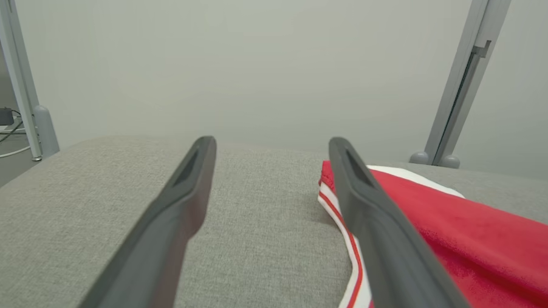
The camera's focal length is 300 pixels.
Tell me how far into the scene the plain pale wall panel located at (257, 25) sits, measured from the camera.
approx. 59.4 cm
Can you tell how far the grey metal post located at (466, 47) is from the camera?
approx. 55.9 cm
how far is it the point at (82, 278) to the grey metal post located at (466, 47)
approx. 68.7 cm
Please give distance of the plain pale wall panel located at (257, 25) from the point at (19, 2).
approx. 54.7 cm
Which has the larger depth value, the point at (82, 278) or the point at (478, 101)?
the point at (478, 101)
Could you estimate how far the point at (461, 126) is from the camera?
approx. 64.2 cm
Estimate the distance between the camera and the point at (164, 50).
approx. 65.0 cm
